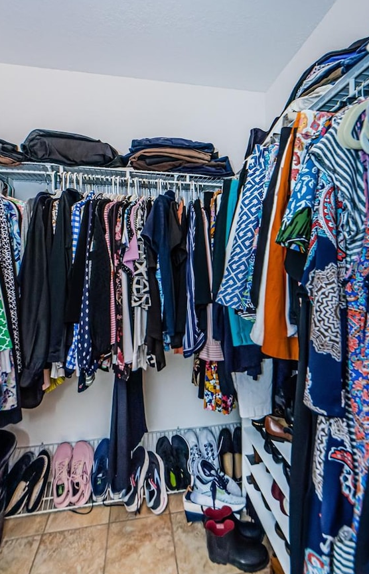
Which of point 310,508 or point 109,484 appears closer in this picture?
point 310,508

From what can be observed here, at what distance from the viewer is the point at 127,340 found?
1062mm

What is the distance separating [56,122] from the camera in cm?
135

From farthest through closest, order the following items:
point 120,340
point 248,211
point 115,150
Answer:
point 115,150 → point 120,340 → point 248,211

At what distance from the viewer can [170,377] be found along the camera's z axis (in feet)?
5.44

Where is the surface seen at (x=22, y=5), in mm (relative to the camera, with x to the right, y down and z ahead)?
(-699, -1220, 983)

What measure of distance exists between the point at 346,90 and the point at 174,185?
2.90ft

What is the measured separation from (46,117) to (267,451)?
6.72ft

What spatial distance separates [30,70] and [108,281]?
1.34 meters

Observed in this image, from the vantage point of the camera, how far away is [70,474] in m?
1.47

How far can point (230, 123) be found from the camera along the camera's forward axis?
5.10 ft

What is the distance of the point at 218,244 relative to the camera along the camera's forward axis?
0.96 m

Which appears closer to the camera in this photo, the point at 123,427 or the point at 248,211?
the point at 248,211

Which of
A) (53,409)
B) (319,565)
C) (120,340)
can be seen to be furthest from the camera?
(53,409)

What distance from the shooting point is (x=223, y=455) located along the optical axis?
1.55 metres

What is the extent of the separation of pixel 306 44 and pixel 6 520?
285cm

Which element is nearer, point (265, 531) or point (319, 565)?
point (319, 565)

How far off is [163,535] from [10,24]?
251 cm

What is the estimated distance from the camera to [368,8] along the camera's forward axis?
91cm

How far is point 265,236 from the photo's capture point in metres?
0.70

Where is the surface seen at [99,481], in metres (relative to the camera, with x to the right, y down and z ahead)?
(-0.47, 1.08, 1.46)

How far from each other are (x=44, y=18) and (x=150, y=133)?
663 millimetres

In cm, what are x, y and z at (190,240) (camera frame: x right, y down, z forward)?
(3, -22, 113)
